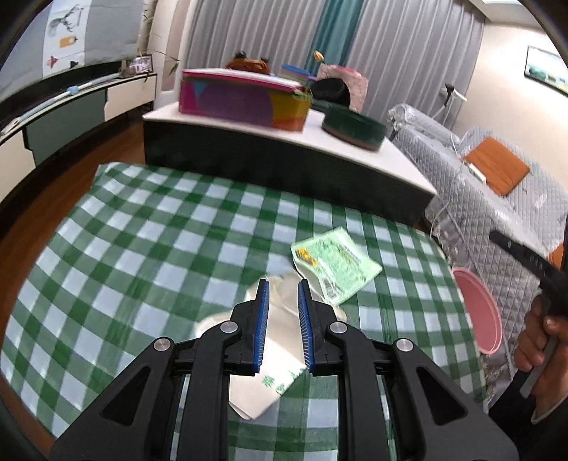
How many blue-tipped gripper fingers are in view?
Two
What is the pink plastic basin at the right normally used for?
Holding water or washing things
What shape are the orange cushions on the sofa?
Roughly square
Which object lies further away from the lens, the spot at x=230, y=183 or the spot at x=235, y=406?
spot at x=230, y=183
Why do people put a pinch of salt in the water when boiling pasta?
It seasons the pasta as it cooks.
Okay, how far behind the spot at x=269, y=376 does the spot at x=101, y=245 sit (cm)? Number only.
4.3
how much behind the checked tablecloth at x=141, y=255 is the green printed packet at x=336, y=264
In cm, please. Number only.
7.0
